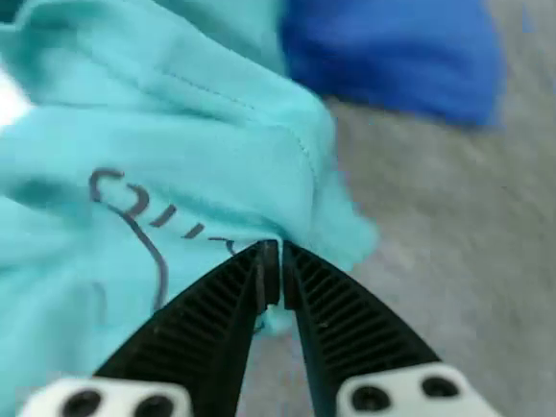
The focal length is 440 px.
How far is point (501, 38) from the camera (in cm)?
18.9
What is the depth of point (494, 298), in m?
0.22
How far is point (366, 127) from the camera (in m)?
0.20
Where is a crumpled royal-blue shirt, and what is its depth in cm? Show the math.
Location: (385, 33)
Opposite edges: (282, 41), (497, 41)
Size in pixels = 497 - 282 = 215 px
Real size ≈ 9.2 cm
Depth = focal length × real size / size in pixels = 440 × 9.2 / 215 = 18.8 cm
